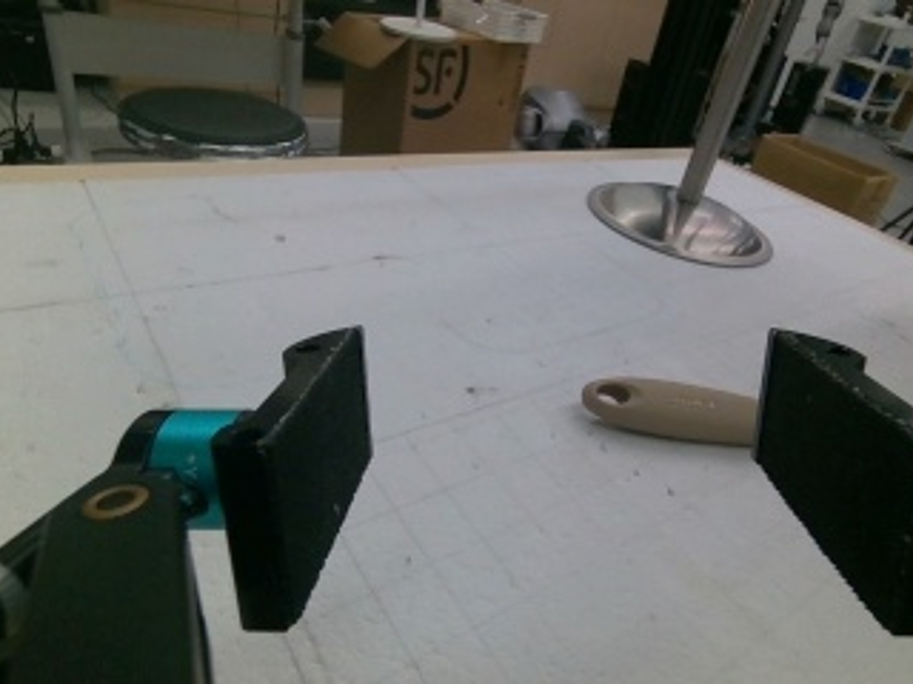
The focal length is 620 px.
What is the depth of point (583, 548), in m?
0.207
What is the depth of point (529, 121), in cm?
245.2
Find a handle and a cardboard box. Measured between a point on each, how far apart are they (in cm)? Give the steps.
Handle: pixel (654, 406), depth ~ 25.7 cm
Cardboard box: pixel (432, 98), depth ~ 177.4 cm
Difference across the image ~ 77.5 cm
Depth difference = 177.4 - 25.7 = 151.7 cm
Straight-line distance = sqrt(difference across the image**2 + depth difference**2) = sqrt(77.5**2 + 151.7**2) = 170.4 cm
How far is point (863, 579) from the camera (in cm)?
7.9
